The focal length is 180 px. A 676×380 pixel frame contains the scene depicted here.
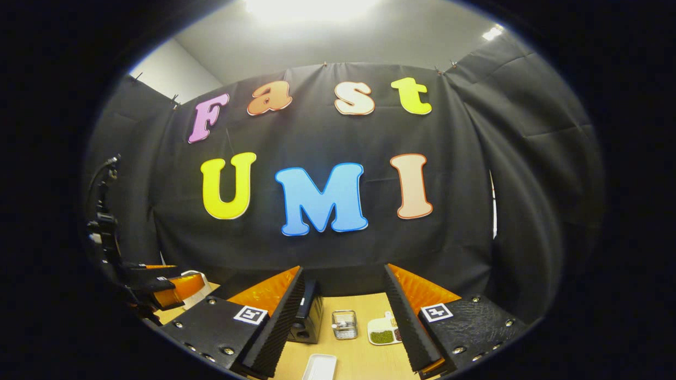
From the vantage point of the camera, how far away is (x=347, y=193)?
0.71 m

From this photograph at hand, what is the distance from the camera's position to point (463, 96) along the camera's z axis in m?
0.64

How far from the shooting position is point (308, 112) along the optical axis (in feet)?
2.41

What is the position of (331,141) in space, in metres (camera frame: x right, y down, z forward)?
(-0.026, -0.234, 0.725)

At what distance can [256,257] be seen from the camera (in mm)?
659

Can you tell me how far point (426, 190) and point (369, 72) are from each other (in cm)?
79.1

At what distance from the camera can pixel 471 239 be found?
61.4 centimetres

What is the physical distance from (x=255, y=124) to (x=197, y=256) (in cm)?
78.8

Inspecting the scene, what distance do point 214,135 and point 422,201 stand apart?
106.4 cm

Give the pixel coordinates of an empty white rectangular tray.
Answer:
(319, 369)

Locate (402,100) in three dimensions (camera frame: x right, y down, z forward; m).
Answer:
(0.326, -0.519, 0.744)

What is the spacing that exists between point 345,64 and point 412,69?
0.42 metres

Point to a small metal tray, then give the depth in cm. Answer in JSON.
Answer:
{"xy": [344, 324], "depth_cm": 39.9}

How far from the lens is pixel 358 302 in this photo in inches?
22.93

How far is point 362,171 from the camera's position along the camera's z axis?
28.23 inches

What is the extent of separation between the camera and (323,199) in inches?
27.75

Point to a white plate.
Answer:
(381, 330)
